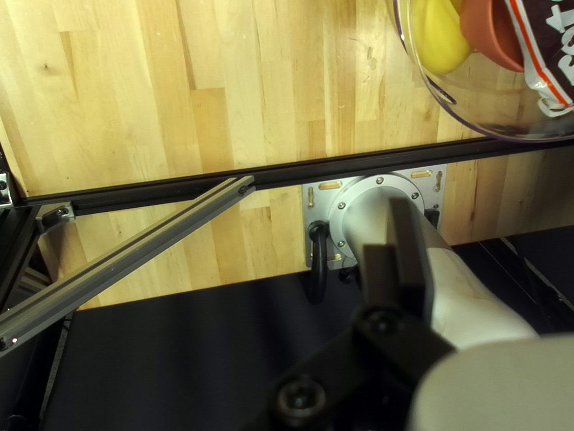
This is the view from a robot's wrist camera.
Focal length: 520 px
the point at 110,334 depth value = 93.5 cm
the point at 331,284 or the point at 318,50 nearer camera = the point at 318,50
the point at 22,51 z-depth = 51.0 cm
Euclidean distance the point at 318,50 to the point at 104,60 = 20.9 cm
